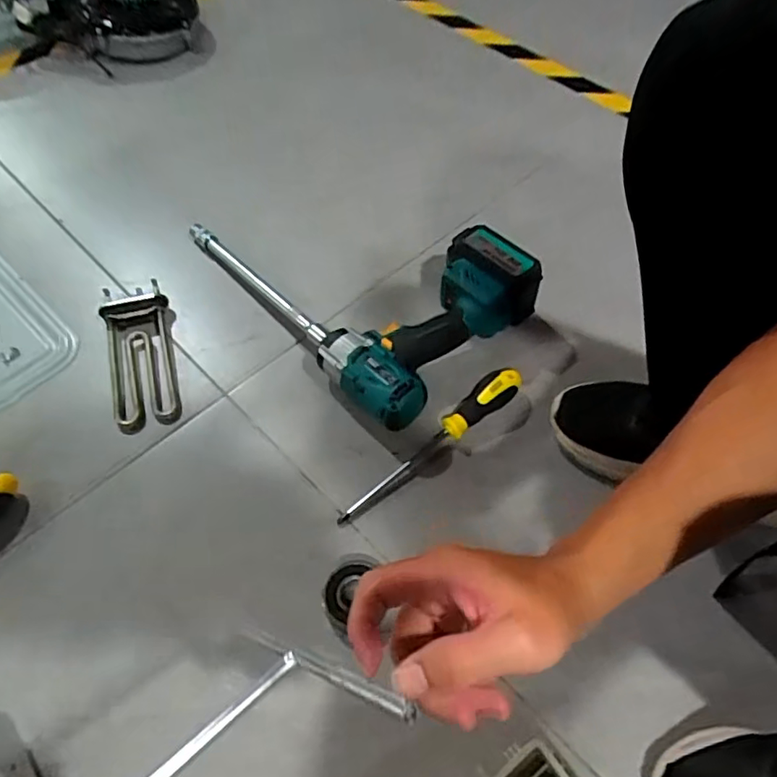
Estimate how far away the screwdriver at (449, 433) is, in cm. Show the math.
Edges: (349, 523), (509, 367)
Real size across the view ≈ 23.1 cm
Size in pixels = √((509 − 349)² + (523 − 367)²) = 223 px
Focal length ≈ 580 px
Distance from the camera = focal length × real size / size in pixels = 580 × 23.1 / 223 = 60.1 cm
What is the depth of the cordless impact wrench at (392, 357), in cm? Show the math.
Edges: (212, 260), (540, 262)
Real size across the view ≈ 39.8 cm
Size in pixels = √((540 − 212)² + (262 − 260)²) = 328 px
Distance from the camera = focal length × real size / size in pixels = 580 × 39.8 / 328 = 70.4 cm
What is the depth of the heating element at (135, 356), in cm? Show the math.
Edges: (151, 279), (172, 424)
Real size across the view ≈ 16.7 cm
Size in pixels = √((172 − 151)² + (424 − 279)²) = 147 px
Distance from the camera = focal length × real size / size in pixels = 580 × 16.7 / 147 = 65.9 cm
